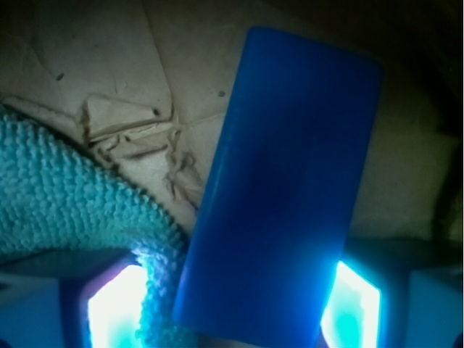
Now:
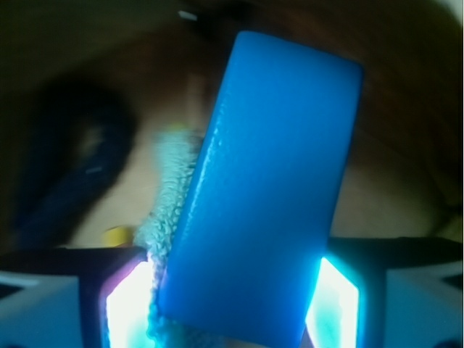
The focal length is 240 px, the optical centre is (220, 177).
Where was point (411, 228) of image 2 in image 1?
[423, 185]
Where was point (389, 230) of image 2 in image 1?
[390, 201]
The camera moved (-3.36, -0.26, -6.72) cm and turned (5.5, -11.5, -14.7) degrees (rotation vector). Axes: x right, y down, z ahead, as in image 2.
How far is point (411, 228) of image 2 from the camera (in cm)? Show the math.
Same point in image 1: (423, 185)
Lens distortion: too large to triangulate
Depth ~ 11.7 cm
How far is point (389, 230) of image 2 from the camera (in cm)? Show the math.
Same point in image 1: (390, 201)
Lens distortion: too large to triangulate
Depth ~ 11.8 cm
